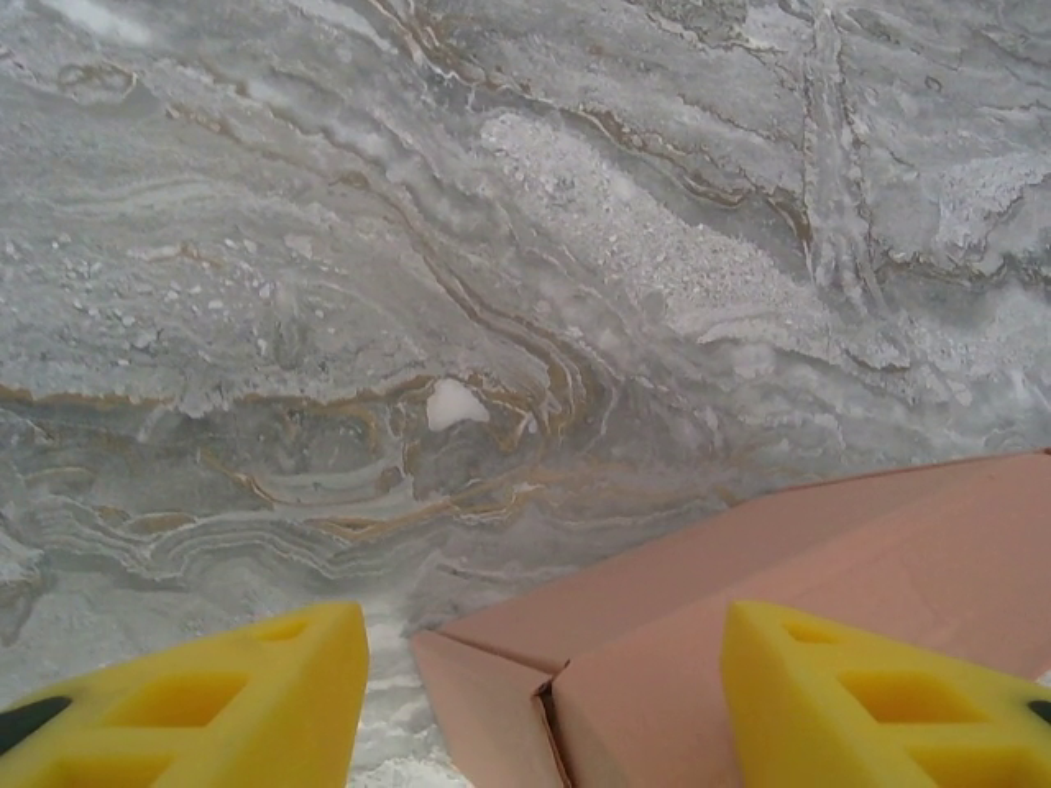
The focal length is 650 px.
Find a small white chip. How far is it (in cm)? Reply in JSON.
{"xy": [457, 404], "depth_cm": 22.3}
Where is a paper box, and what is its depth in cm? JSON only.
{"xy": [787, 565], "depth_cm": 12.9}
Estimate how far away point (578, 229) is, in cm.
26.4
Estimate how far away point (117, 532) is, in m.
0.18
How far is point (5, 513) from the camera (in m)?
0.17
